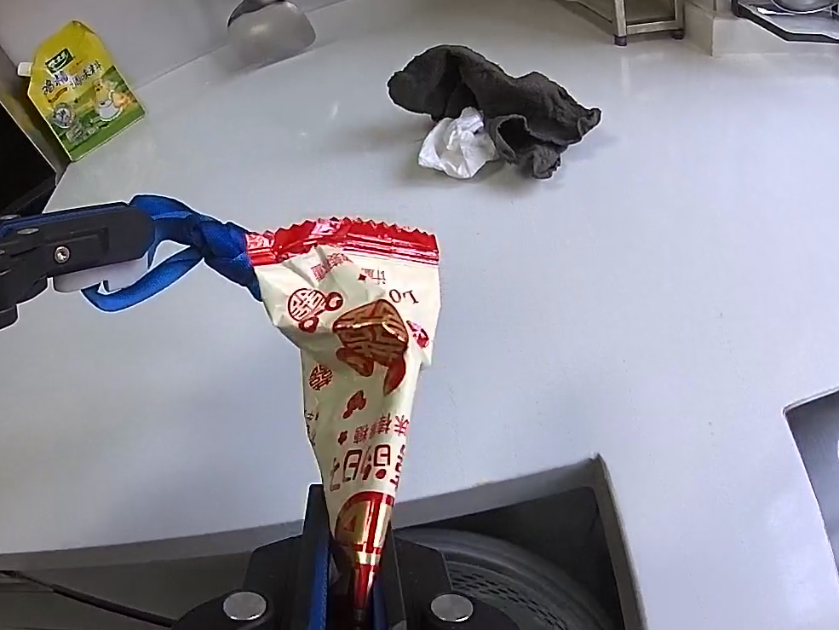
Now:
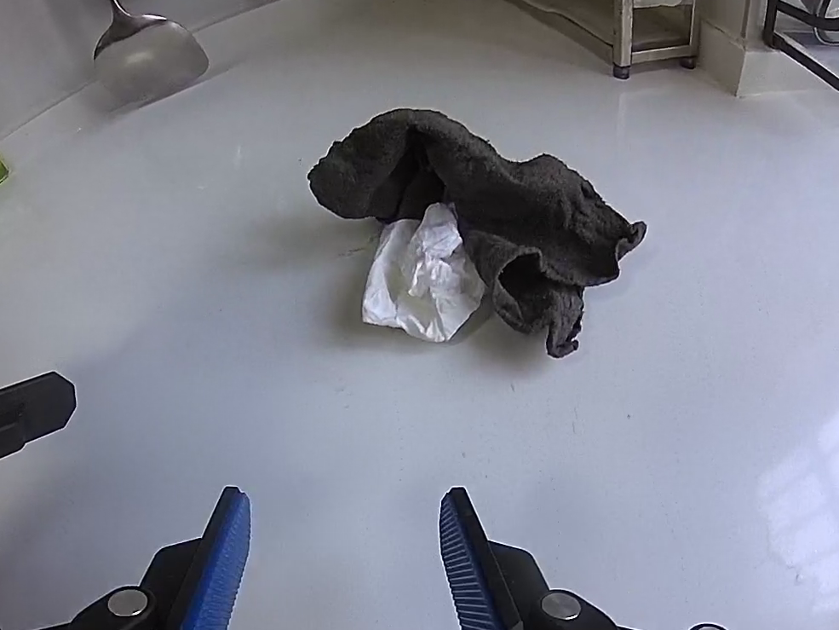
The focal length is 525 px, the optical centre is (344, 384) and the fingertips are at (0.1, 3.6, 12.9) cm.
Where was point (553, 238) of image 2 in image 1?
[541, 122]
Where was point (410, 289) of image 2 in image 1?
[448, 146]
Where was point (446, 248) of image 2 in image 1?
[472, 125]
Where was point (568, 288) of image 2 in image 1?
[546, 143]
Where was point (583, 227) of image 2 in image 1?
[561, 116]
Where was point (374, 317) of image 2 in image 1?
[425, 162]
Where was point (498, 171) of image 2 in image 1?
[502, 79]
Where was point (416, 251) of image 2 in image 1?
[452, 127]
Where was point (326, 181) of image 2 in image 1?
[398, 87]
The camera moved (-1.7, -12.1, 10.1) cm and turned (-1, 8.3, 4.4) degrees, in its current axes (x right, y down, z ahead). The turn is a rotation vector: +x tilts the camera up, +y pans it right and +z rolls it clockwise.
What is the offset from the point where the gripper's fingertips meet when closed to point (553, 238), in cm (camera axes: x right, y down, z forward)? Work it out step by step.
In image 1: (541, 122)
Lens distortion: too large to triangulate
Depth ≈ 20.3 cm
Right of the camera ≈ 8.8 cm
Down from the camera ≈ -6.2 cm
Offset = (right, down, depth) − fingertips = (8.8, -6.2, 20.3) − (0.1, 3.6, 12.9) = (8.7, -9.8, 7.4) cm
Would the fingertips close on that exact spot? no
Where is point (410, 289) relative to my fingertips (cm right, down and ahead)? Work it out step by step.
In image 1: (448, 146)
Lens distortion: too large to triangulate
Depth ≈ 20.3 cm
Right of the camera = (x − centre x) × depth / focal length = (410 − 344) × 20.3 / 525 = 2.6 cm
Down from the camera = (y − centre y) × depth / focal length = (289 − 384) × 20.3 / 525 = -3.7 cm
Offset = (right, down, depth) − fingertips = (2.6, -3.7, 20.3) − (0.1, 3.6, 12.9) = (2.5, -7.3, 7.4) cm
Would the fingertips close on that exact spot? no
